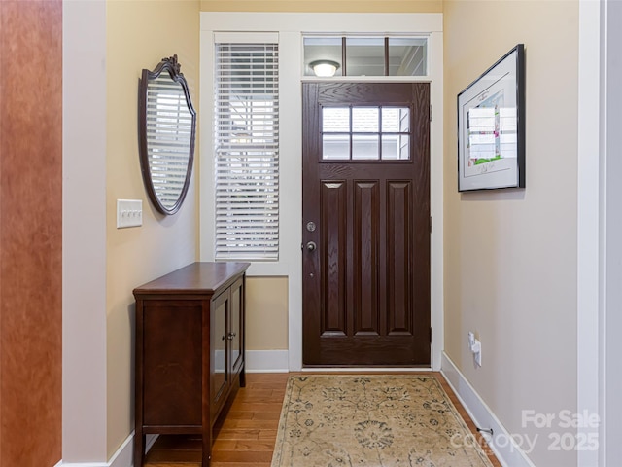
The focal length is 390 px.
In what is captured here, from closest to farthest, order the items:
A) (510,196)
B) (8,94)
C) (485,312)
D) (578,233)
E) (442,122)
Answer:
1. (578,233)
2. (8,94)
3. (510,196)
4. (485,312)
5. (442,122)

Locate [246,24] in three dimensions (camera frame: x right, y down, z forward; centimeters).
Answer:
(-48, -155, 289)

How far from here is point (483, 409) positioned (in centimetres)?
206

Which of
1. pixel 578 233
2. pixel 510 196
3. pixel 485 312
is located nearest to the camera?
pixel 578 233

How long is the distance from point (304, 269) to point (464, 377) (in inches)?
50.3

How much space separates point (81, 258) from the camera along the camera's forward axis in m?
1.57

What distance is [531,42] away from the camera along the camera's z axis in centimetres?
160

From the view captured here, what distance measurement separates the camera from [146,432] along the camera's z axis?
1768mm

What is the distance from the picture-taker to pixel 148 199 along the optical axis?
6.54 feet

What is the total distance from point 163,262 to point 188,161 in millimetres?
733

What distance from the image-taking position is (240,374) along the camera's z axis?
266cm

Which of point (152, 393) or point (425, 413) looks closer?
point (152, 393)

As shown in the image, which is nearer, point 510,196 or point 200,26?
point 510,196

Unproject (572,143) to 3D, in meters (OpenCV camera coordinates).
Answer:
(0.89, -0.30, 1.32)

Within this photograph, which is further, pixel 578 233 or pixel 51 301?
pixel 51 301

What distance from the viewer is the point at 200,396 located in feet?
5.79

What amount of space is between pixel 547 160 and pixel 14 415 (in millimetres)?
2308

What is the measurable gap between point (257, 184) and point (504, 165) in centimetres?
173

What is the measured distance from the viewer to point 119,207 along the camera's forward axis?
5.46 feet

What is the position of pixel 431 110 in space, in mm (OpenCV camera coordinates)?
(890, -911, 2883)

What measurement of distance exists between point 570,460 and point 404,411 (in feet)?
3.41

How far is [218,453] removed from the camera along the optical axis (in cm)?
192

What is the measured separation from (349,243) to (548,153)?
1601 millimetres
